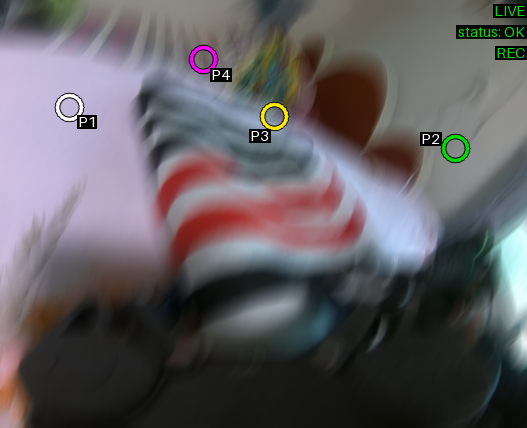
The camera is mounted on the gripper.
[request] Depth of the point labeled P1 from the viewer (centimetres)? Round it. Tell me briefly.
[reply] It's roughly 15 centimeters from the lens.
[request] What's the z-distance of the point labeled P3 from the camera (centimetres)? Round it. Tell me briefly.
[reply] It's 41 centimeters away.
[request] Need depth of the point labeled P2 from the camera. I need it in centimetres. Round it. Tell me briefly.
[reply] Roughly 90 centimeters from the viewpoint.
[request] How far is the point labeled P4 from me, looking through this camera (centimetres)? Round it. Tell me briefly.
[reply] That's 113 centimeters.
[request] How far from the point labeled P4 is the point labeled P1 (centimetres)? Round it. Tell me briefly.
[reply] Somewhere around 128 centimeters.
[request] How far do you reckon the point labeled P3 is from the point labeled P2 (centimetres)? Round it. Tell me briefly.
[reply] I'd say 108 centimeters.
